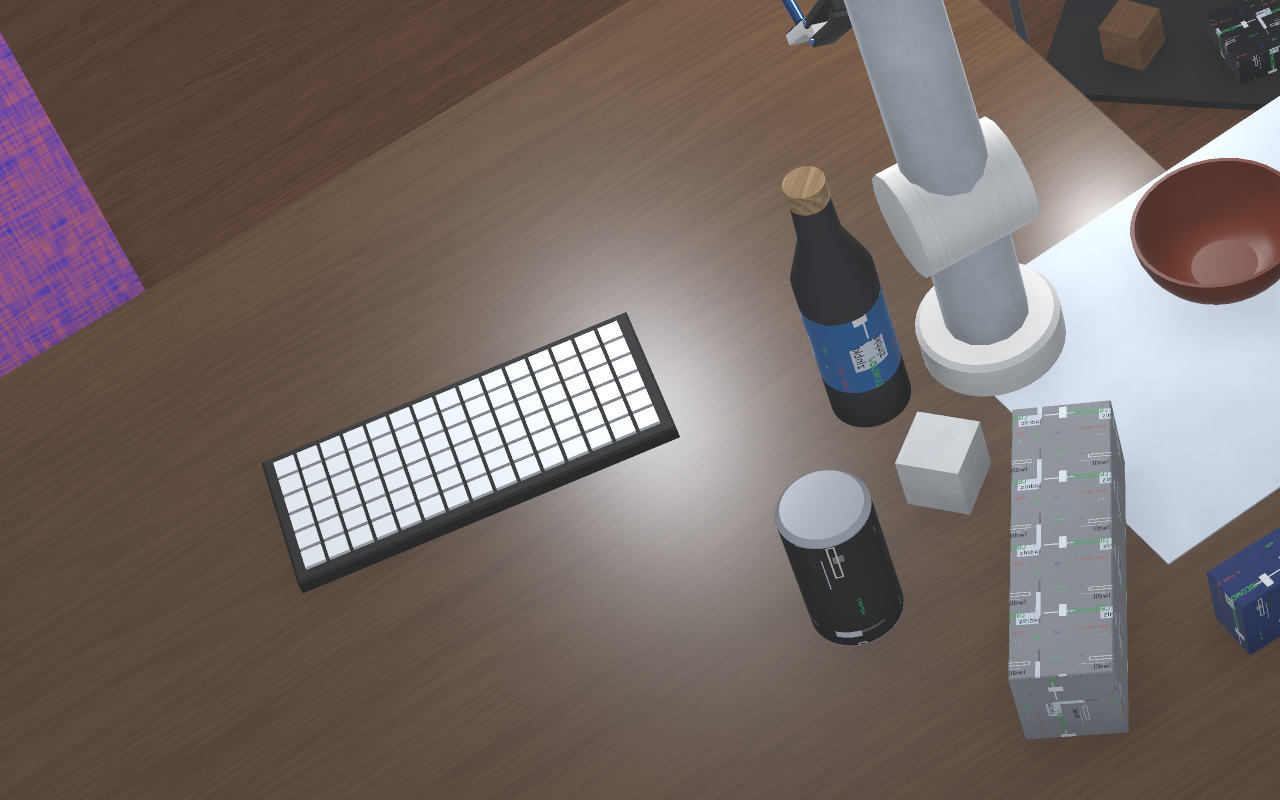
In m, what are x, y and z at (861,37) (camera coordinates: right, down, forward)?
(0.146, -0.239, 2.123)

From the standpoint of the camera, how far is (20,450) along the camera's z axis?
2546 mm

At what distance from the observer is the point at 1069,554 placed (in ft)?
6.99

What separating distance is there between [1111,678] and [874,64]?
17.01 inches

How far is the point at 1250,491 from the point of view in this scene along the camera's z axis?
7.267 feet

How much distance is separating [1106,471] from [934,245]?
0.19 m

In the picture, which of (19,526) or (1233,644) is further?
(19,526)

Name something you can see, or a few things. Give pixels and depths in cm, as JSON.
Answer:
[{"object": "can", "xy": [839, 557], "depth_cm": 213.9}, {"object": "box", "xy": [1068, 572], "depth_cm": 212.2}]

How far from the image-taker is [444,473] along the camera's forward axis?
2.39 meters

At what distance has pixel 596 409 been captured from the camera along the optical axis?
2395 millimetres

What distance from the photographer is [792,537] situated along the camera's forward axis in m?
2.14

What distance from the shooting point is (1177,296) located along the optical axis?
2.31 m

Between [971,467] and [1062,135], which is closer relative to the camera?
[971,467]

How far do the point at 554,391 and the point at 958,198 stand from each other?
0.38 m

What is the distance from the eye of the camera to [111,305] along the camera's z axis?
3.75 metres

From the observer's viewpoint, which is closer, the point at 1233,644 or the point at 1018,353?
the point at 1233,644

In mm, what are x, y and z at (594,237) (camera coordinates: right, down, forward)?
(-36, -128, 2533)

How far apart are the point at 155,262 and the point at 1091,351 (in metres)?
1.74
